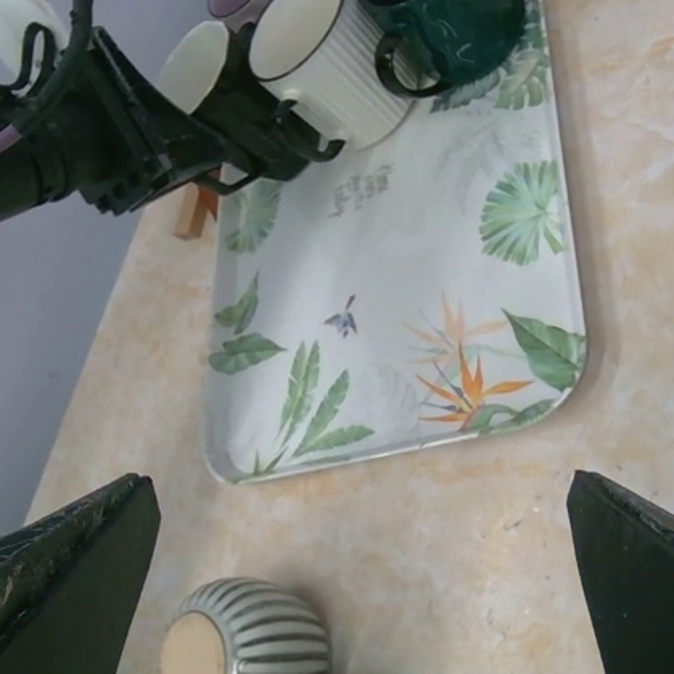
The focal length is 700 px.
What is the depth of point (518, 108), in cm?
45.9
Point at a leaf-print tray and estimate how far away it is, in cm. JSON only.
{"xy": [401, 345], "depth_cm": 46.4}
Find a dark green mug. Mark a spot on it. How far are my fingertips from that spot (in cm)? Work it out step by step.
Where the fingertips would meet: pixel (361, 487), depth ≈ 14.9 cm
Dark green mug: pixel (457, 36), depth ≈ 45.4 cm
Forward = object depth - fingertip depth = 45.4 - 14.9 = 30.5 cm
Right of the fingertips ≈ 5.5 cm
Down from the fingertips ≈ -25.3 cm
Total distance = √(forward² + right² + down²) = √(30.5² + 5.5² + (-25.3)²) = 40.0 cm
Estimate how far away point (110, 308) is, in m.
0.716
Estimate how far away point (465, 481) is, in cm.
41.4
